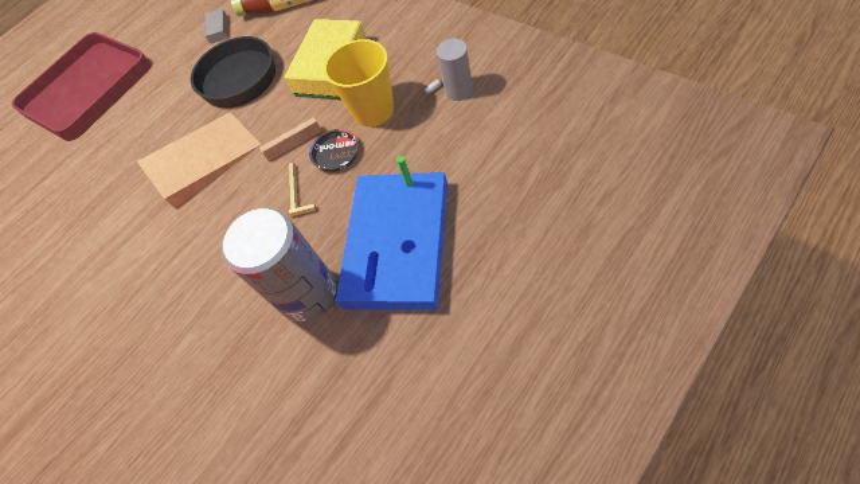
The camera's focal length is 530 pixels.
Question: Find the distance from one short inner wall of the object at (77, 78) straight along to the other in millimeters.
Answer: 162 millimetres

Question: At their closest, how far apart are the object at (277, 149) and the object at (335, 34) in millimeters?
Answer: 47 millimetres

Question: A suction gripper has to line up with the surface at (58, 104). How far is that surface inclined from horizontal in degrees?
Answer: 0 degrees

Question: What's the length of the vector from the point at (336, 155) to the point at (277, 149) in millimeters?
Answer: 76 millimetres

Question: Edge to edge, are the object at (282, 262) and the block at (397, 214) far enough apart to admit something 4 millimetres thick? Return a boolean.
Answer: true

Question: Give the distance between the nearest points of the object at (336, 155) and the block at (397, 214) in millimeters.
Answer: 34 millimetres

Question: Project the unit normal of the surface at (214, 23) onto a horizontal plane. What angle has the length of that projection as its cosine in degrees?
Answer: 90 degrees

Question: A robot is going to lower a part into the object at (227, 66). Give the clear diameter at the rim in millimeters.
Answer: 112 millimetres

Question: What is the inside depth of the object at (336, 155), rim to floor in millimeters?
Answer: 8 millimetres

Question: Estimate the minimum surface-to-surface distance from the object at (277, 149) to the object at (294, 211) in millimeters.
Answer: 26 millimetres

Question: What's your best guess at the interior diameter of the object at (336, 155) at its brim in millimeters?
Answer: 56 millimetres

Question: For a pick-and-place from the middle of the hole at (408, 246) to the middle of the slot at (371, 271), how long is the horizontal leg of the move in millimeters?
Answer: 45 millimetres

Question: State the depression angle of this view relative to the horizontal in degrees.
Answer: 59 degrees

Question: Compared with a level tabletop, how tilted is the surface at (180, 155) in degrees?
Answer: 10 degrees

